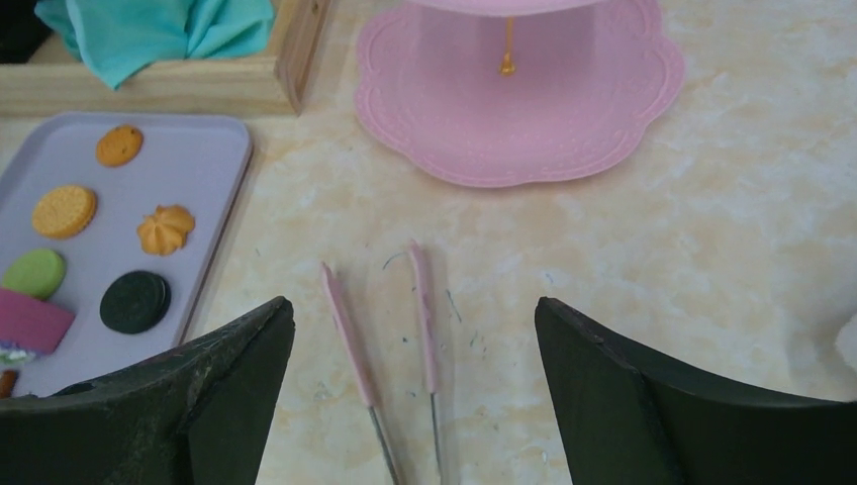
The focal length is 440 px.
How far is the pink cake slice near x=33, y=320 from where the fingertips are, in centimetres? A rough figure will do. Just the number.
30
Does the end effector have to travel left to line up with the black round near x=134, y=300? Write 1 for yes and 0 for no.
1
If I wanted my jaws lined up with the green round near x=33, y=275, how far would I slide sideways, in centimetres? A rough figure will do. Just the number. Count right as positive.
-30
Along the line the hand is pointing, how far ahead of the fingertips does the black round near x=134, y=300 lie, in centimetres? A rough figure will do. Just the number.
9
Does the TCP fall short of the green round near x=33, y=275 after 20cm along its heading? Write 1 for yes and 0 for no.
0
